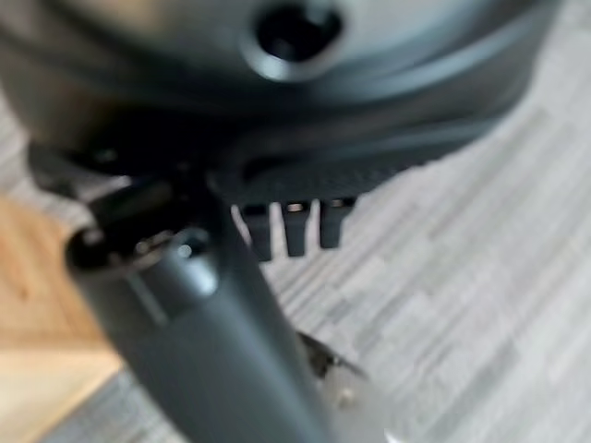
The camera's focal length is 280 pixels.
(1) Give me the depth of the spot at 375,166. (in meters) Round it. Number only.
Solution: 0.06
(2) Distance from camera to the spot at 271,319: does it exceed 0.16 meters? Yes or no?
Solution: no
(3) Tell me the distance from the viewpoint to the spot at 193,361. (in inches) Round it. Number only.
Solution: 3
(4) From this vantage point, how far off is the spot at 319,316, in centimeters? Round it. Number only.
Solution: 56
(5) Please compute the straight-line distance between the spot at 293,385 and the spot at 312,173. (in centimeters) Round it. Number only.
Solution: 6
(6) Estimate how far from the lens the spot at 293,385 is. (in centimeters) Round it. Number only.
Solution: 8
